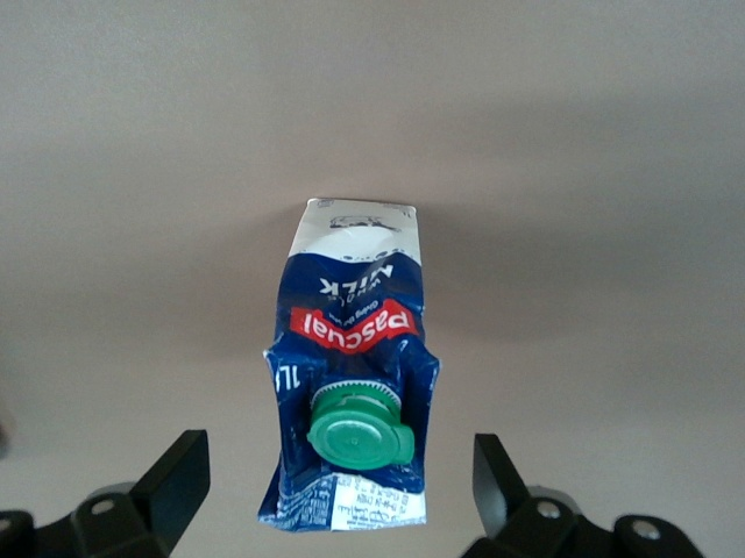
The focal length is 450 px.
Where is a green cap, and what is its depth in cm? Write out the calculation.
Position in the image: (357, 433)
Opposite edges: (311, 425), (406, 425)
Size in the image = 406 - 311 = 95 px
Real size: about 3.0 cm
Depth = focal length * real size / size in the image = 450 * 3.0 / 95 = 14.2 cm
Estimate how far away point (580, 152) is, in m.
0.293
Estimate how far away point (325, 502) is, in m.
0.162
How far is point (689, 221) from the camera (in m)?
0.312
